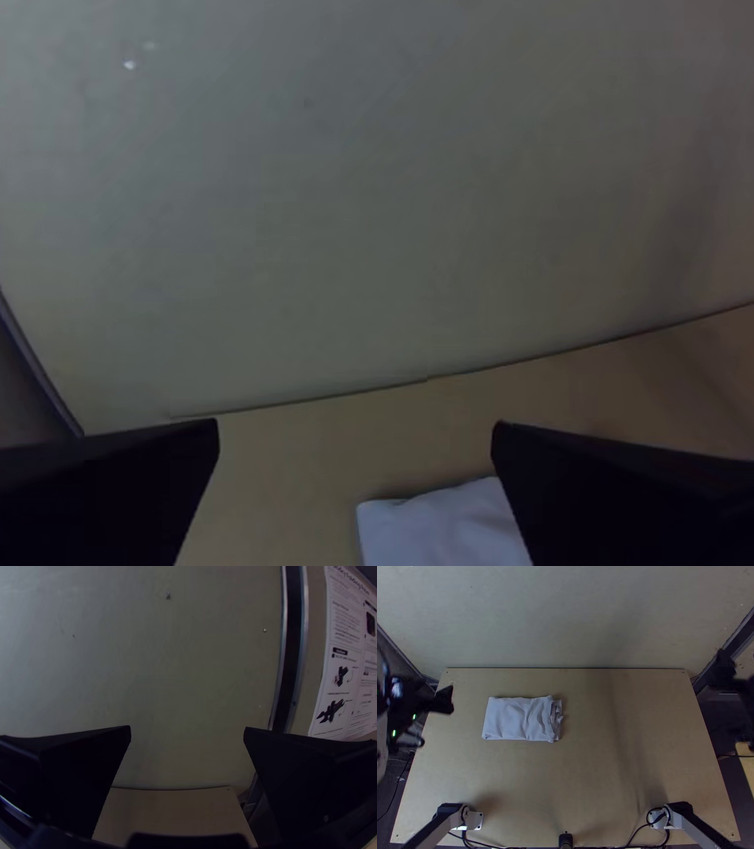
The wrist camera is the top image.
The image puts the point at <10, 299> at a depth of 49.3 centimetres.
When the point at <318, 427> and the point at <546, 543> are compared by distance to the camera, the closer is the point at <546, 543>.
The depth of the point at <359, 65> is 44.8 centimetres.
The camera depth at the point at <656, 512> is 4.9 centimetres.
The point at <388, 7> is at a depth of 42.2 centimetres.
